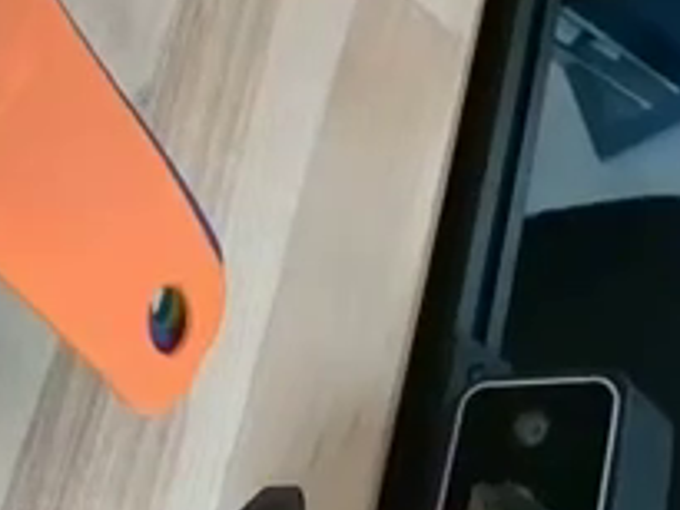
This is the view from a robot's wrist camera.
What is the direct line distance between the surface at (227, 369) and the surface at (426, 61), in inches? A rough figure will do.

They're about 5 in apart.

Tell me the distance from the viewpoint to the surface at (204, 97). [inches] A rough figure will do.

Depth: 10 in.

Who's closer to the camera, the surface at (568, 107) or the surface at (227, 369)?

Looks like the surface at (227, 369).

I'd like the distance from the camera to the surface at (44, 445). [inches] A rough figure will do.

Around 8 in.

